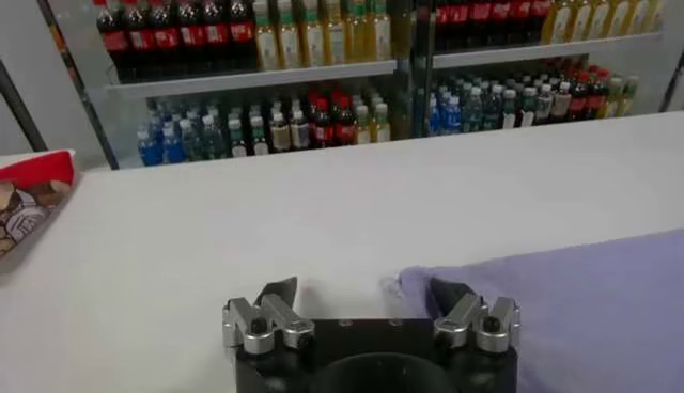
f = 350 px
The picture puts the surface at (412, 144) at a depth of 409 millimetres.
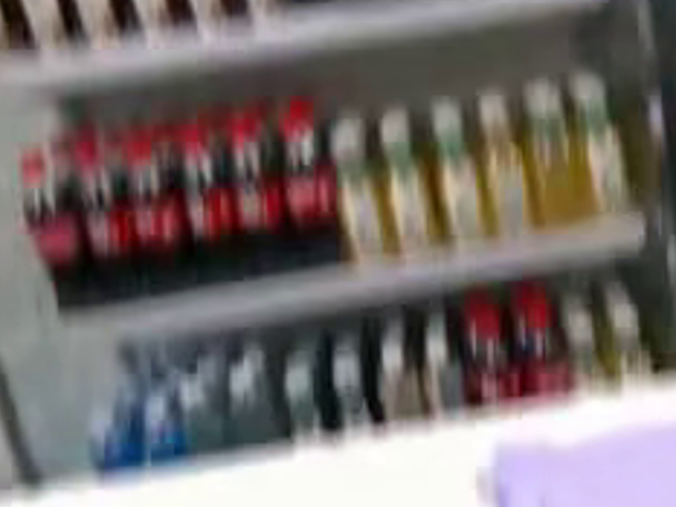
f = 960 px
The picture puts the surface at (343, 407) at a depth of 1173 millimetres.
